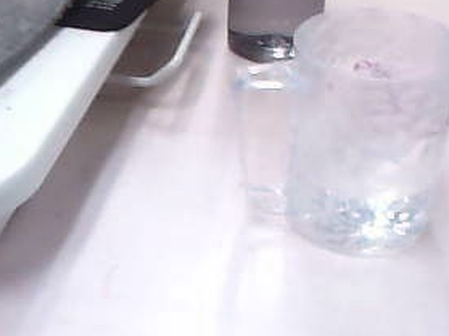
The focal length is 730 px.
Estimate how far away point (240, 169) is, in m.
0.415
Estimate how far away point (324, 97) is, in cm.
31.5
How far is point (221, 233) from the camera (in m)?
0.368
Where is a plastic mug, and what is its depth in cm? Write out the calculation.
Location: (341, 156)
Edge pixels: (311, 241), (366, 9)
Apparent size = √((366 − 311)² + (241 − 9)²) = 238 px
Physical size ≈ 11.6 cm
Depth = focal length × physical size / apparent size = 730 × 11.6 / 238 = 35.6 cm
